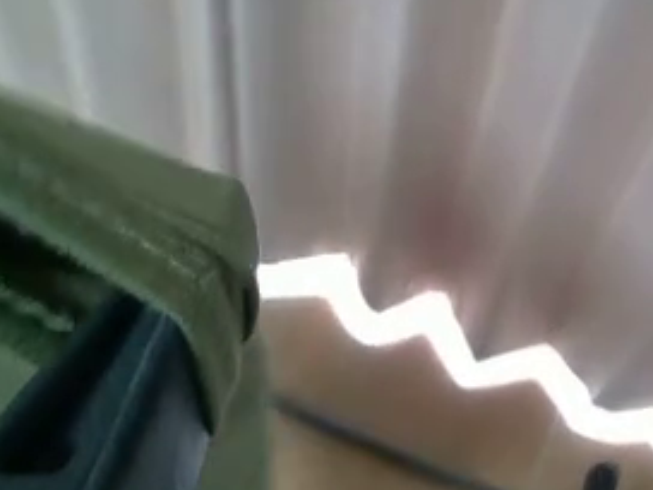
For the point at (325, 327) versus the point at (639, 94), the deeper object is the point at (325, 327).
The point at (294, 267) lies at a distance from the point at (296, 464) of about 29.7 cm.
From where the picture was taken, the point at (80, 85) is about 112.1 cm away.
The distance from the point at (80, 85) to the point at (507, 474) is 76.8 cm.
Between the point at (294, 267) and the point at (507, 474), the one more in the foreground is the point at (507, 474).
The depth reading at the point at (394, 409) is 106.7 cm.
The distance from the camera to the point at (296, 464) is 103.0 cm.
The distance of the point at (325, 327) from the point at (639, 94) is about 56.1 cm.
